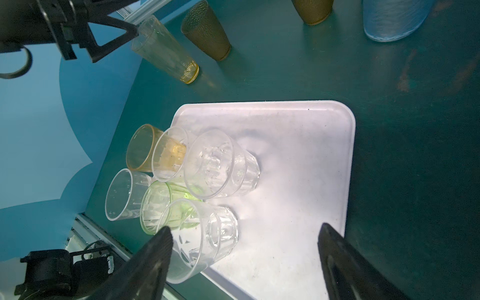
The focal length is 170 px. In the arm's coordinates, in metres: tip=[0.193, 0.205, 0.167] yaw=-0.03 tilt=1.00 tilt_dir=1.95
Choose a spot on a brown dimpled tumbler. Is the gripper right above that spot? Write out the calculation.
Brown dimpled tumbler: at (202, 28)
Going straight down, the gripper lands at: (303, 224)
Offset right in the picture ≈ -0.126 m
Offset up in the picture ≈ 0.332 m
Picture right, in the arm's axes = (cos(yaw), sin(yaw)) = (cos(-0.03), sin(-0.03)) = (1.000, -0.030)
Picture up, in the arm's axes = (-sin(yaw), cos(yaw)) = (0.030, 1.000)
Move = offset right × picture right + offset up × picture up = -0.126 × (1.000, -0.030) + 0.332 × (0.030, 1.000) = (-0.116, 0.336) m
Target = tip + move = (0.193, 0.205) + (-0.116, 0.336) = (0.077, 0.541) m
Length of the move = √((-0.116)² + 0.336²) = 0.355 m
Lined up (within 0.02 m)? 0.355 ≥ 0.02, so no
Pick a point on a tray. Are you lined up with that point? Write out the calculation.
Tray: at (297, 135)
Going straight down, the gripper lands at: (303, 224)
Offset right in the picture ≈ 0.010 m (measured parallel to the ground, though from here the point appears left of the landing spot)
Offset up in the picture ≈ 0.114 m
Picture right, in the arm's axes = (cos(yaw), sin(yaw)) = (cos(-0.03), sin(-0.03)) = (1.000, -0.030)
Picture up, in the arm's axes = (-sin(yaw), cos(yaw)) = (0.030, 1.000)
Move = offset right × picture right + offset up × picture up = 0.010 × (1.000, -0.030) + 0.114 × (0.030, 1.000) = (0.013, 0.114) m
Target = tip + move = (0.193, 0.205) + (0.013, 0.114) = (0.206, 0.319) m
Length of the move = √(0.013² + 0.114²) = 0.115 m
Lined up (within 0.02 m)? 0.115 ≥ 0.02, so no
